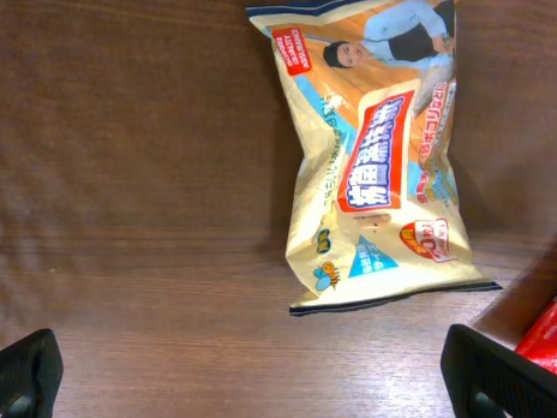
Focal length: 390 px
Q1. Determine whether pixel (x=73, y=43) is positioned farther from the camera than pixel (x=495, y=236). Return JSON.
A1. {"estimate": false}

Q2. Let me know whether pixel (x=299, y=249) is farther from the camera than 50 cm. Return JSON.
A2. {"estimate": false}

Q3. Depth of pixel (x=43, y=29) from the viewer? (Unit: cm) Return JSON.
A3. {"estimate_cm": 24.1}

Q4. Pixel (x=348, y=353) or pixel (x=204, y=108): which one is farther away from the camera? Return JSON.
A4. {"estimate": "pixel (x=348, y=353)"}

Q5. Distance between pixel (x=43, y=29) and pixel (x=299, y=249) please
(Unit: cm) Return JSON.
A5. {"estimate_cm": 22.1}

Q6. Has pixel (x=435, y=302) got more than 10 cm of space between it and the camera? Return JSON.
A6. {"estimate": true}

